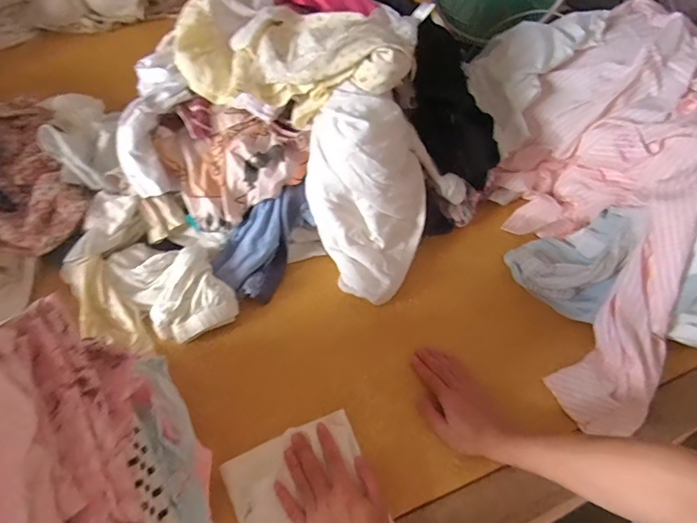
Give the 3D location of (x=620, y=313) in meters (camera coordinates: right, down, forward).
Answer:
(0.364, 0.069, 0.555)

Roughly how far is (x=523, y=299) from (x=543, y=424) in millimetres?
186

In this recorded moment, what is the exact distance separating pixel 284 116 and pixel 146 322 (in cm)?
36.1

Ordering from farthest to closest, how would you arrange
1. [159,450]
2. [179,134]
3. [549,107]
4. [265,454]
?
[549,107]
[179,134]
[265,454]
[159,450]

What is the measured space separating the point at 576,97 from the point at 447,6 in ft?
1.25

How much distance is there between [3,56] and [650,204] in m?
1.35

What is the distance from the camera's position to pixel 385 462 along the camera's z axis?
0.51 m

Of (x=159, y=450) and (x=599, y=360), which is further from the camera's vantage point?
(x=599, y=360)

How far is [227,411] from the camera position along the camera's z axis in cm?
54.6

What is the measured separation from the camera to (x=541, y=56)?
701 millimetres

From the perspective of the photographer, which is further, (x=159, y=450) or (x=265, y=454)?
(x=265, y=454)

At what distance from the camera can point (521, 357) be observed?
1.948ft

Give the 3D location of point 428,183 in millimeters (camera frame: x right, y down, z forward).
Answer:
(133, -131, 690)

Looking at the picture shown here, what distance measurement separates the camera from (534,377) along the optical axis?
0.58 metres

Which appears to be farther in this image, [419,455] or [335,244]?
[335,244]

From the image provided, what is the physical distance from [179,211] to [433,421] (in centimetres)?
48.1

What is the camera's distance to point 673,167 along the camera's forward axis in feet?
1.83

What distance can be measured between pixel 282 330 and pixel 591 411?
428mm

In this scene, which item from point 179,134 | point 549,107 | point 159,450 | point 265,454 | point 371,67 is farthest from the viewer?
point 549,107

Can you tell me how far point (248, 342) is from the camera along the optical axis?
1.946 feet

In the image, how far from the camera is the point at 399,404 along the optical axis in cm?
55.7

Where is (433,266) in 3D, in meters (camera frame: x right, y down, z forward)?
(0.140, 0.009, 0.680)

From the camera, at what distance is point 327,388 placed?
0.56 meters
